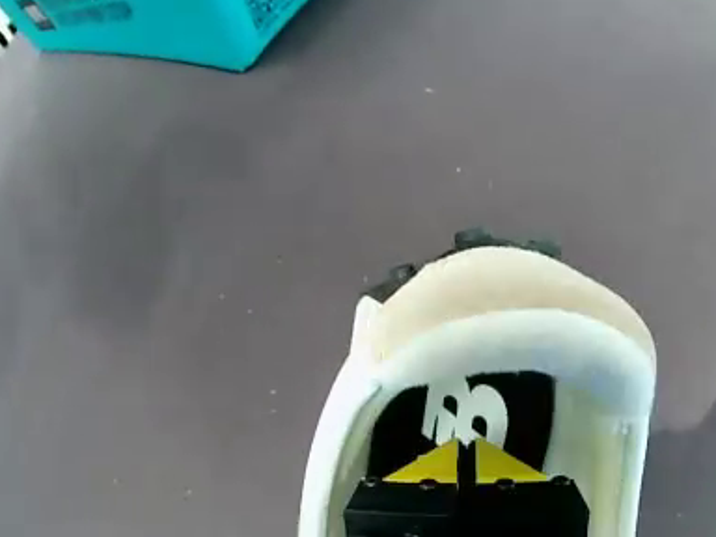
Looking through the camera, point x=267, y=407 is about 16.9 cm away.
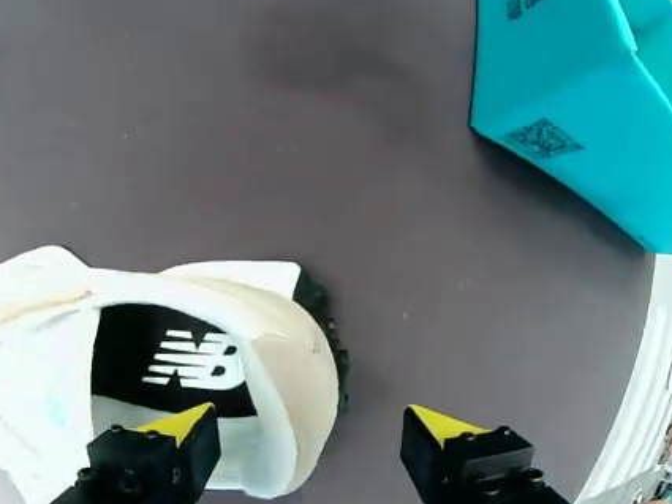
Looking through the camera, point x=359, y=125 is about 20.0 cm away.
